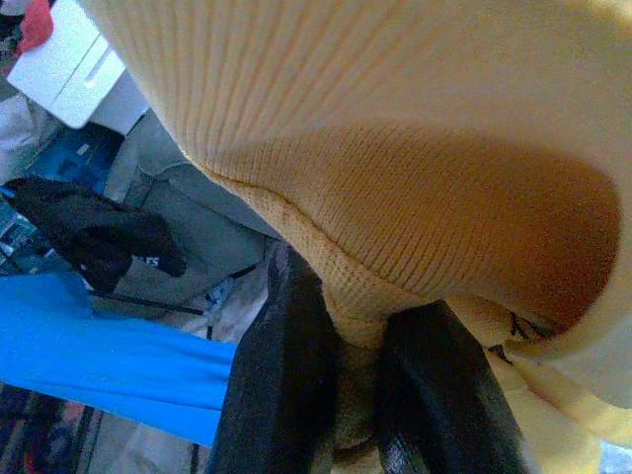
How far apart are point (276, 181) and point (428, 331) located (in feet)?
0.106

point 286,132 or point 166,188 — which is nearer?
point 286,132

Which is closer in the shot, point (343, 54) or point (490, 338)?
point (343, 54)

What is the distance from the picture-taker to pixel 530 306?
68 millimetres

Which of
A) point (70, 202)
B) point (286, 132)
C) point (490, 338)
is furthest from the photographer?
point (70, 202)

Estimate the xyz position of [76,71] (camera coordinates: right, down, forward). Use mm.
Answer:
(-575, -389, 956)

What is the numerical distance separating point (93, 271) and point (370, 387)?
34.20 inches

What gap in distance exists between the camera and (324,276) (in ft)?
0.197

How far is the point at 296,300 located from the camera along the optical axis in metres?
0.061

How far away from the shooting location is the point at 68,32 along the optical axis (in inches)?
36.77

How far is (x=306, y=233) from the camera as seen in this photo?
6.0 cm

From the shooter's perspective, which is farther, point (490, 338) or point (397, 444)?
point (490, 338)

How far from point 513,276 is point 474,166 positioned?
1.9 centimetres

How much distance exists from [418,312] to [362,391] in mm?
19

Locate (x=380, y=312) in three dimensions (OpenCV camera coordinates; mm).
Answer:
(10, 12, 61)

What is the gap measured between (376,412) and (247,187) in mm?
46

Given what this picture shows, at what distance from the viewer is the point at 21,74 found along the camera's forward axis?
3.110 feet

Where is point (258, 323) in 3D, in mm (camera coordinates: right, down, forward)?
(-9, 14, 62)

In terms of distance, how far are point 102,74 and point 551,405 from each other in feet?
3.686

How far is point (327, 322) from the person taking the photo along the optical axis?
2.44 inches

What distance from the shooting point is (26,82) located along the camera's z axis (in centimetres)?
95.3

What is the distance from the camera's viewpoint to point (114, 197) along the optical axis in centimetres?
100.0

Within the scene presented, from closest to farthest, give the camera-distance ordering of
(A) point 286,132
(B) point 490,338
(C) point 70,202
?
1. (A) point 286,132
2. (B) point 490,338
3. (C) point 70,202
